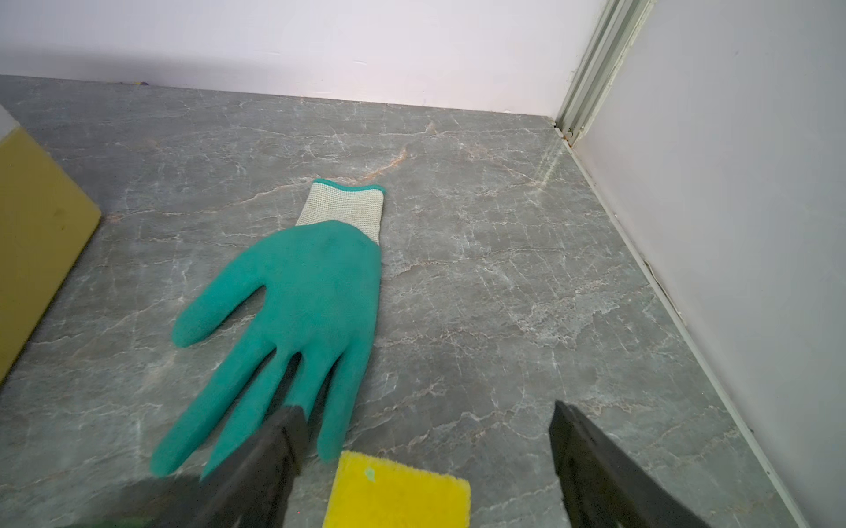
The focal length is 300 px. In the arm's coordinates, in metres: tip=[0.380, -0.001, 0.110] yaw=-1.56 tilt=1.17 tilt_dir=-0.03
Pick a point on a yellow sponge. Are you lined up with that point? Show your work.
Yellow sponge: pixel (398, 491)
Spot straight below the gripper: (410, 463)
Error right in the picture: about -0.006 m
Error up in the picture: about -0.010 m
Picture right, in the arm's axes = (cos(yaw), sin(yaw)) = (cos(-1.56), sin(-1.56)) = (0.011, -1.000)
Picture up, in the arm's axes = (-sin(yaw), cos(yaw)) = (1.000, 0.011)
Move = error right * picture right + error up * picture up = -0.006 * (0.011, -1.000) + (-0.010) * (1.000, 0.011) = (-0.010, 0.006) m
New position = tip + move = (0.380, -0.001) + (-0.010, 0.006) = (0.370, 0.005) m
Distance to move = sqrt((-0.010)^2 + 0.006^2) = 0.012 m
Lined up (within 0.02 m)? 0.012 < 0.02, so yes
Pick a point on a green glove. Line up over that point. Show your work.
Green glove: pixel (311, 310)
Spot straight below the gripper: (410, 463)
Error right in the picture: about -0.067 m
Error up in the picture: about 0.076 m
Picture right, in the arm's axes = (cos(yaw), sin(yaw)) = (cos(-1.56), sin(-1.56)) = (0.011, -1.000)
Picture up, in the arm's axes = (-sin(yaw), cos(yaw)) = (1.000, 0.011)
Move = error right * picture right + error up * picture up = -0.067 * (0.011, -1.000) + 0.076 * (1.000, 0.011) = (0.075, 0.068) m
New position = tip + move = (0.380, -0.001) + (0.075, 0.068) = (0.455, 0.067) m
Distance to move = sqrt(0.075^2 + 0.068^2) = 0.101 m
Lined up already (within 0.02 m)? 0.101 >= 0.02, so no
